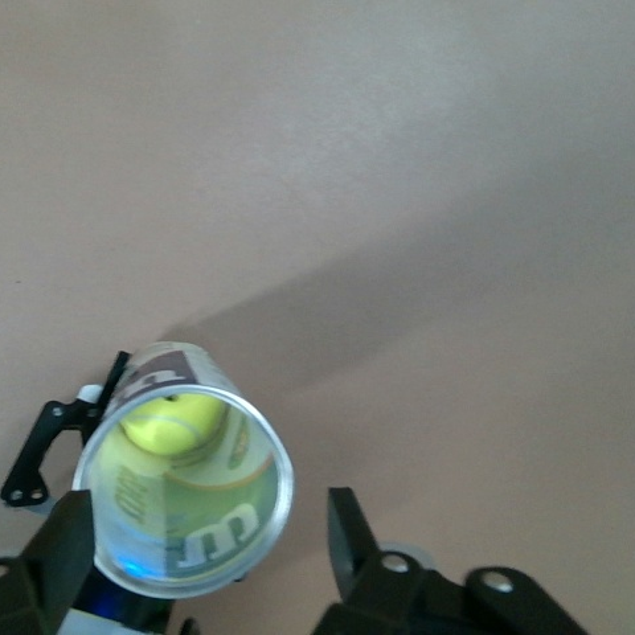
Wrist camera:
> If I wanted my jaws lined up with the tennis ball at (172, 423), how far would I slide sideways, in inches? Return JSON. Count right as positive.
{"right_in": -1.2}
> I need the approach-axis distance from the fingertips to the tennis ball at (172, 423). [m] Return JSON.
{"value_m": 0.145}
